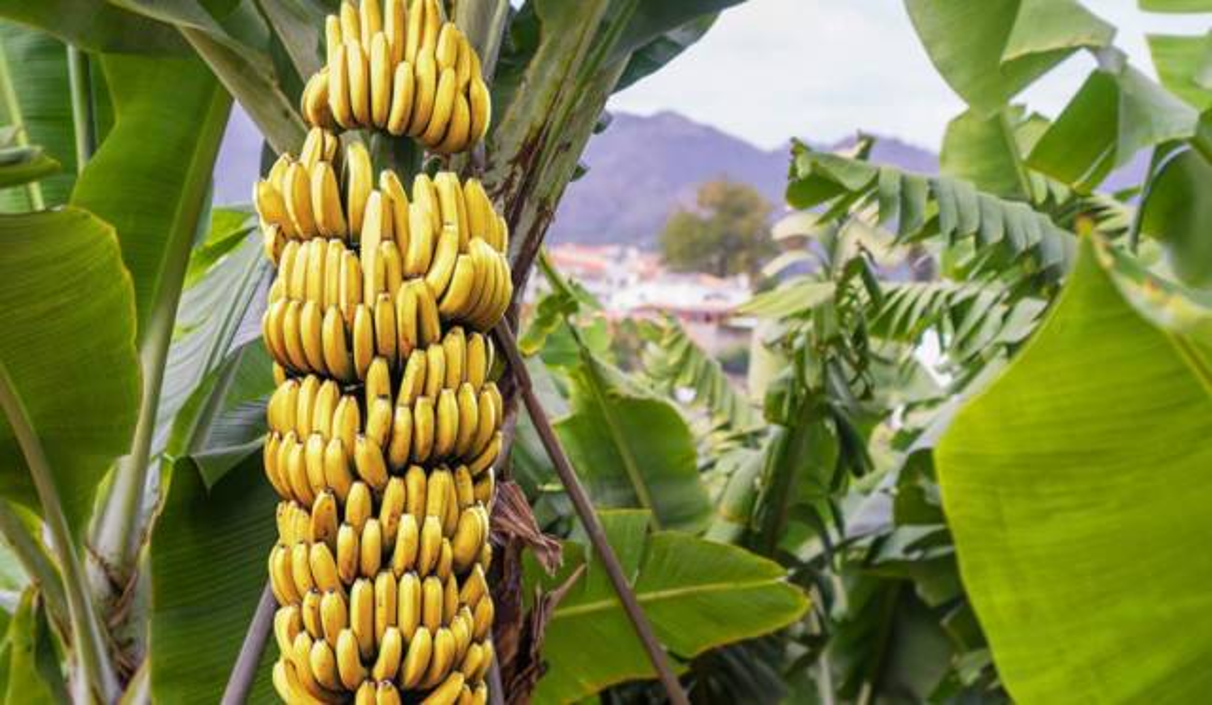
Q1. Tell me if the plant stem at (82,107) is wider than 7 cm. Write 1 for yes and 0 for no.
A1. 0

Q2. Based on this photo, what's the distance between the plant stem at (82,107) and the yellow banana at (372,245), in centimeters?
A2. Roughly 136.7 cm.

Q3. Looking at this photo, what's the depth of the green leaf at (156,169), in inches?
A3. It's roughly 126.1 in from the lens.

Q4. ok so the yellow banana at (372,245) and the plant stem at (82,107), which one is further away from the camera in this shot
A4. The plant stem is the more distant one.

